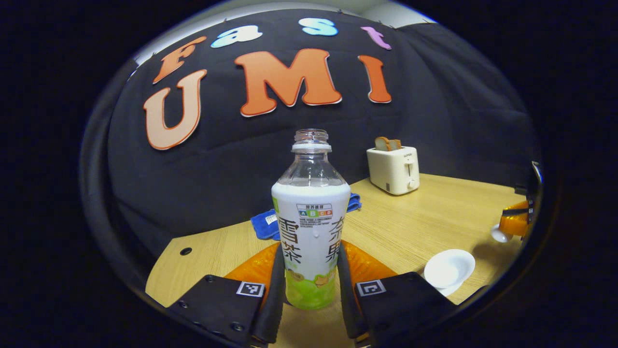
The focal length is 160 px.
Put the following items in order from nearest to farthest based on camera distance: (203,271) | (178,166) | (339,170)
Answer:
(203,271) < (178,166) < (339,170)

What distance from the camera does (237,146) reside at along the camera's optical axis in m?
0.46

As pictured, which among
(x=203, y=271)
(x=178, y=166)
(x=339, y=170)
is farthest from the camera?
(x=339, y=170)

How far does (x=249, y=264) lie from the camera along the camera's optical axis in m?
0.09

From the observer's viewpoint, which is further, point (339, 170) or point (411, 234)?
point (339, 170)

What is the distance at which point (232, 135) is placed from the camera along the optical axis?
0.45 meters

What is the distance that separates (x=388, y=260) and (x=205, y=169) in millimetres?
577

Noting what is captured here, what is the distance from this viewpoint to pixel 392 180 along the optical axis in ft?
1.51

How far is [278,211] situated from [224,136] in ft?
1.51

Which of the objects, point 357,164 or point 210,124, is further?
point 357,164

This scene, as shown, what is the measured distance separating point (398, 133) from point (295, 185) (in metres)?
0.72

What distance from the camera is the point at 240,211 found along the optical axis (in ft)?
1.68

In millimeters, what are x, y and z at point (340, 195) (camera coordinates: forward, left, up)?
(97, -20, -14)

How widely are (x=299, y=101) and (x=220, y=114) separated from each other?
28.1 centimetres

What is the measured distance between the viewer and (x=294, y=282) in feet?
0.37

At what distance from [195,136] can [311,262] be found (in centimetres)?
53.5

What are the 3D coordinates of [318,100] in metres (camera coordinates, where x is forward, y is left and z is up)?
(0.501, -0.035, 0.320)

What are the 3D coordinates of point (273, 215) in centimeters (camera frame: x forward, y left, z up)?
(49.2, 11.8, -14.4)

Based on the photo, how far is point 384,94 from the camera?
1.861ft

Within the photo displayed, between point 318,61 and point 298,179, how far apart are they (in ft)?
2.09

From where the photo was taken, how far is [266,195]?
534mm

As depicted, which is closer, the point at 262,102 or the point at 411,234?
the point at 411,234

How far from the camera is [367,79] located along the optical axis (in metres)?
0.53
